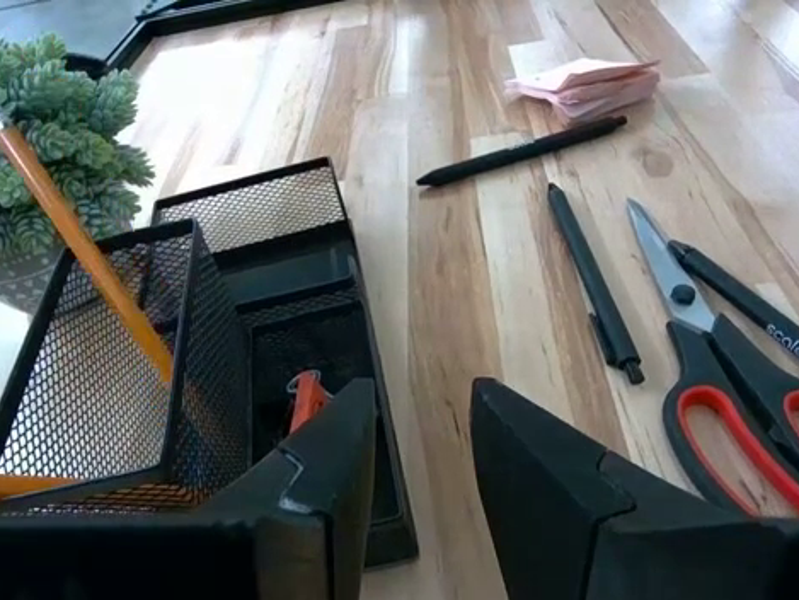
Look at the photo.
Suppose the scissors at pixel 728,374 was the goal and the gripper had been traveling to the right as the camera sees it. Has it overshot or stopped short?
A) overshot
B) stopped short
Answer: B)
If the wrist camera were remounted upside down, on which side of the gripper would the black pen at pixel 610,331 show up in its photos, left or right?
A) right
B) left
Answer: B)
